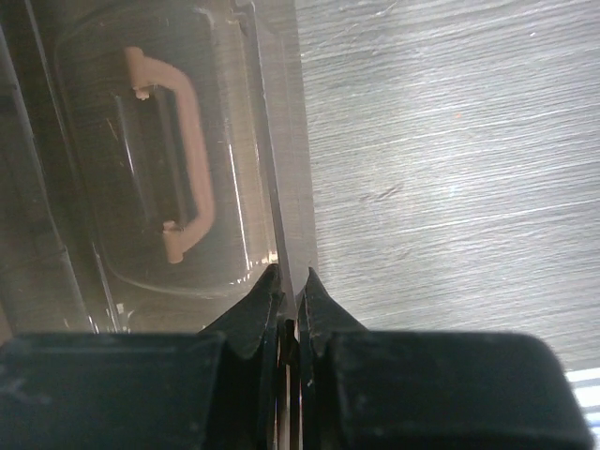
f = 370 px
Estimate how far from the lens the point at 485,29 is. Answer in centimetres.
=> In this image, the depth of the point at 485,29 is roughly 24.1 centimetres.
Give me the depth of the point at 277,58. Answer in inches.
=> Looking through the camera, the point at 277,58 is about 9.2 inches away.
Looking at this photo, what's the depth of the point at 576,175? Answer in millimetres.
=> The z-distance from the camera to the point at 576,175 is 268 millimetres.
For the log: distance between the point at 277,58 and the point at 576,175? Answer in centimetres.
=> The vector from the point at 277,58 to the point at 576,175 has a length of 23.2 centimetres.
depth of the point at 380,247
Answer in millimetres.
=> From the viewpoint of this photo, the point at 380,247 is 286 millimetres away.
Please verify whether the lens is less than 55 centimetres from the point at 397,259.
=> Yes.
